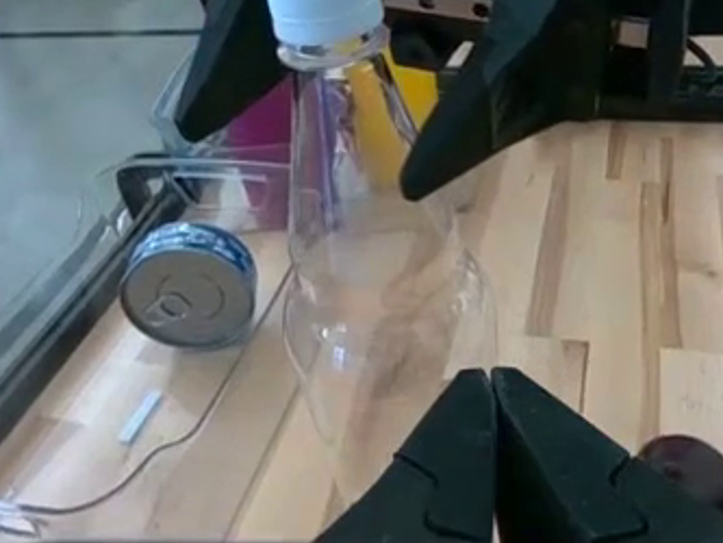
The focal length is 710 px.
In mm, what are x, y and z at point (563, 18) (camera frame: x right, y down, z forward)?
(59, -74, 200)

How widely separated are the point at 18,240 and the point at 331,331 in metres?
2.289

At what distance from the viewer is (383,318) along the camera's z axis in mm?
238

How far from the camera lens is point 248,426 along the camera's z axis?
1.456 feet

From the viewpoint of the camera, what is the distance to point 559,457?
0.074 m

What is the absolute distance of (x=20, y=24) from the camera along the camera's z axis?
377.7 centimetres

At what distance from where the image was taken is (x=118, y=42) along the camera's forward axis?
3.406m

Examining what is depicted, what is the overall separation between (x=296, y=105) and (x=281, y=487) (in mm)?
261

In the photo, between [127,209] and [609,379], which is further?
[127,209]

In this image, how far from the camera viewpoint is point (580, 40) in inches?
8.06

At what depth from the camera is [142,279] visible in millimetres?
463

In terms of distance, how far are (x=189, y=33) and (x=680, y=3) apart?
3430 mm

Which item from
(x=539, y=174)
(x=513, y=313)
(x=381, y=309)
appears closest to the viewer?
(x=381, y=309)

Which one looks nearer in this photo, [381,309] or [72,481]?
[381,309]

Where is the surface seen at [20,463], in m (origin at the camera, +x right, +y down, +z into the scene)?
(-0.210, 0.120, 0.456)

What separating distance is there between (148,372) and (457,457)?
451 millimetres

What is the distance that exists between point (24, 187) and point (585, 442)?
2723 mm

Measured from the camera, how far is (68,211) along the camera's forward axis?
234.5 centimetres

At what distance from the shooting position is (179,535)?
0.395m

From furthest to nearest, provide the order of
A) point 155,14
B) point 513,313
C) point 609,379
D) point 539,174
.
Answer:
point 155,14, point 539,174, point 513,313, point 609,379

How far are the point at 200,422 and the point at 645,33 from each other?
352 millimetres

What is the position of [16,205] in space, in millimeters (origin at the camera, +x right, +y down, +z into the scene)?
(-1137, -219, 2438)
